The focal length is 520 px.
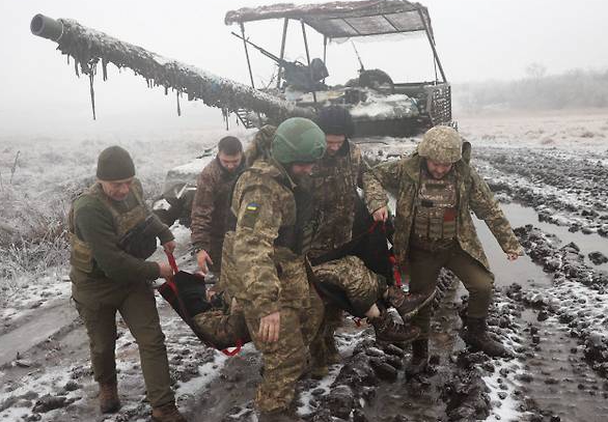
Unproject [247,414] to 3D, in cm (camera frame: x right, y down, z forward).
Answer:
(-35, 127, 329)

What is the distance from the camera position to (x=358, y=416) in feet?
10.4

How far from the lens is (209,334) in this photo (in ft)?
10.7

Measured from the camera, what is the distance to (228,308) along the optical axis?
337 cm

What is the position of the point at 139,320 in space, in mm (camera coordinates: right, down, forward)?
(-995, 665, 3182)

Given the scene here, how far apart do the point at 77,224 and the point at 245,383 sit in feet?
5.28

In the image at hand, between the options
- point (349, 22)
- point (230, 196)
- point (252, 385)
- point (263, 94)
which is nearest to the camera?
point (230, 196)

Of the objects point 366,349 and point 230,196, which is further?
point 366,349

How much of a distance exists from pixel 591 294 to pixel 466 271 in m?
1.68

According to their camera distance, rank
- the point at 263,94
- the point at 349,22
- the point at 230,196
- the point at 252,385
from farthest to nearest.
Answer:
the point at 349,22 > the point at 263,94 > the point at 252,385 > the point at 230,196

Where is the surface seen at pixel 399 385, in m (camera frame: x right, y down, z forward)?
(0.66, 1.19, 3.61)

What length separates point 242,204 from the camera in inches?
111

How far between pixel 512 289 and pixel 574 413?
214 cm

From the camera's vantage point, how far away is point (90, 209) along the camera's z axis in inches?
118

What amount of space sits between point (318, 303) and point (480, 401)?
114 cm

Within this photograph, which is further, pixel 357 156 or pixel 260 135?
pixel 357 156

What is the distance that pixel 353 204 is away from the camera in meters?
3.90

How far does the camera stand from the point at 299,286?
3093mm

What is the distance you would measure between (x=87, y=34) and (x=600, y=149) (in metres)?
16.7

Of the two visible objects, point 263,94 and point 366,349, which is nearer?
point 366,349

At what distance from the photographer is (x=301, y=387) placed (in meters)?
3.59

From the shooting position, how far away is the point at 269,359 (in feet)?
9.89

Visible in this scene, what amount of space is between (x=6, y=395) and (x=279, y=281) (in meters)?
2.29
